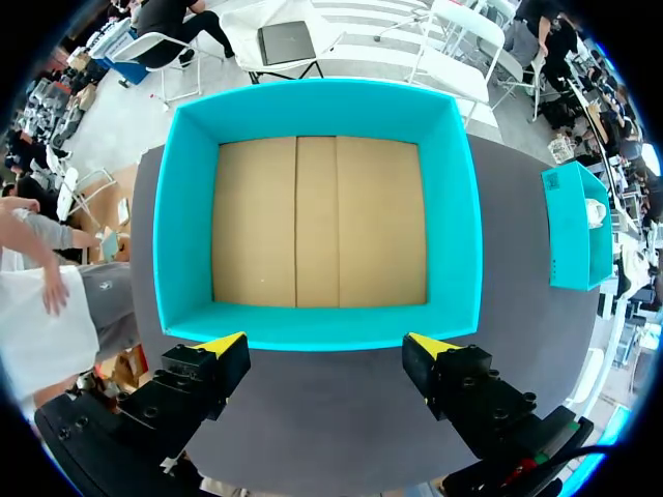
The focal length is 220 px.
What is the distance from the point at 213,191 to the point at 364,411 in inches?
19.30

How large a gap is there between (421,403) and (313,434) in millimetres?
231

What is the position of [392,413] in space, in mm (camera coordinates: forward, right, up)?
(341, 126, -322)

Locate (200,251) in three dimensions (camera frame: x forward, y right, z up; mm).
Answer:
(296, -198, 3)

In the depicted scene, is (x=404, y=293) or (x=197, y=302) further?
(x=404, y=293)

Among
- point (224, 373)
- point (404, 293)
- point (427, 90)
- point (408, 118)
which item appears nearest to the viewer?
point (224, 373)

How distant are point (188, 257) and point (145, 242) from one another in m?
0.193

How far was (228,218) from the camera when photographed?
1.076 feet

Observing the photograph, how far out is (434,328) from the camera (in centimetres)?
21.6

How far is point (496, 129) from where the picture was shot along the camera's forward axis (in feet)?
3.746

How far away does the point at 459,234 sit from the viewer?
0.781ft

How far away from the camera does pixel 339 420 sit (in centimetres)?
33.9

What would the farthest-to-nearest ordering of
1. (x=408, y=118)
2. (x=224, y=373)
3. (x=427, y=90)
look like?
(x=408, y=118)
(x=427, y=90)
(x=224, y=373)

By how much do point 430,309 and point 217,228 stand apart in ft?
1.183

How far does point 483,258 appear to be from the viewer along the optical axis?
13.47 inches

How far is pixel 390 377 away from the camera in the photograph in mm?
340

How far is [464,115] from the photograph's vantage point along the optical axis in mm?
1134

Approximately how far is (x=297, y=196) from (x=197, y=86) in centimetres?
170.1

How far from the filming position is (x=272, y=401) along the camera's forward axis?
1.105 feet

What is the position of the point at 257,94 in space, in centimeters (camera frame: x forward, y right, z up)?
(21.0, -9.0, 19.8)

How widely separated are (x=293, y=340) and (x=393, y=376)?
241 millimetres

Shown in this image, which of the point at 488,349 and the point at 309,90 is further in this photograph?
the point at 488,349

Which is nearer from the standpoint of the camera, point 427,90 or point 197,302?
point 427,90
